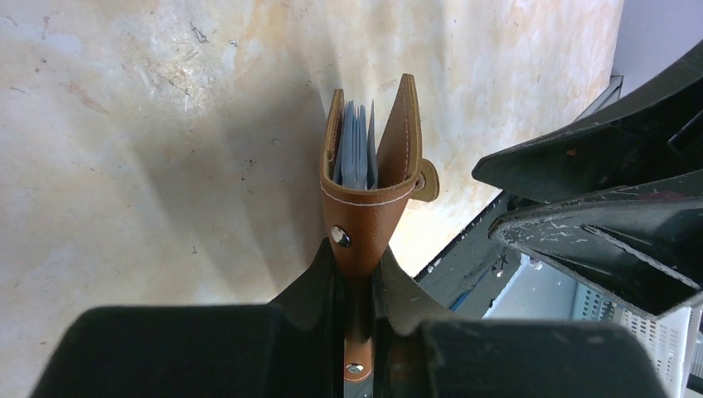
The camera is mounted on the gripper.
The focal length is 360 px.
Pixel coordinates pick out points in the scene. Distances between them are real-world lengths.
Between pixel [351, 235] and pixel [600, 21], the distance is 49.8 centimetres.
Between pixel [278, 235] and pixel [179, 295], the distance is 4.6 centimetres.
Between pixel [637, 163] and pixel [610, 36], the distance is 41.3 centimetres.
